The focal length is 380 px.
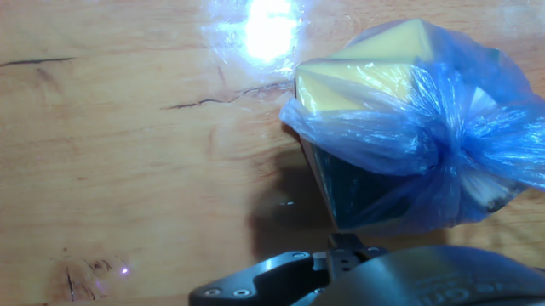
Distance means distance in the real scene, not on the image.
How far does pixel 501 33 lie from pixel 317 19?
192 millimetres

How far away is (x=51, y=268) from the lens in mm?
438

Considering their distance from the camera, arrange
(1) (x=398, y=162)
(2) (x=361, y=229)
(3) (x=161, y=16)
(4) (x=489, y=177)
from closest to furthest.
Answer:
(1) (x=398, y=162) < (4) (x=489, y=177) < (2) (x=361, y=229) < (3) (x=161, y=16)

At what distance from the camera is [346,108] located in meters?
0.320

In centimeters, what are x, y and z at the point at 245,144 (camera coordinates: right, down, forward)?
(-3.5, -1.1, 41.6)

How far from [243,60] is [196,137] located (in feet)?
0.314

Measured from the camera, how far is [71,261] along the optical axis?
437 mm

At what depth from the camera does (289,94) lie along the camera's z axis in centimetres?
40.7

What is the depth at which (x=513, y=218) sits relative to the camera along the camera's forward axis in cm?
43.8

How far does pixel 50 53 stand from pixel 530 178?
44.8cm

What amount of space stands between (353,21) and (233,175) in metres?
0.205

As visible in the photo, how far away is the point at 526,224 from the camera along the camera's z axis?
0.440m

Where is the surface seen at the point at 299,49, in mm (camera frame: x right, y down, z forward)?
(22, -109, 399)

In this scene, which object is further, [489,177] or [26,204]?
[26,204]

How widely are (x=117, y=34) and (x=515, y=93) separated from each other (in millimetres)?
378

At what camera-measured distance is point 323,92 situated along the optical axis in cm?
33.3

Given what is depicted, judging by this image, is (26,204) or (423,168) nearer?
(423,168)

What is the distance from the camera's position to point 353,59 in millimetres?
342

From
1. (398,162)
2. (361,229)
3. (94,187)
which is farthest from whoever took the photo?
(94,187)

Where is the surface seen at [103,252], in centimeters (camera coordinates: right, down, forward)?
(-19.6, 11.0, 43.5)

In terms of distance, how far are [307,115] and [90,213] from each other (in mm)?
285

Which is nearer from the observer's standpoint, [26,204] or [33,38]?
[33,38]

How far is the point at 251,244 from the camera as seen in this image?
0.437m
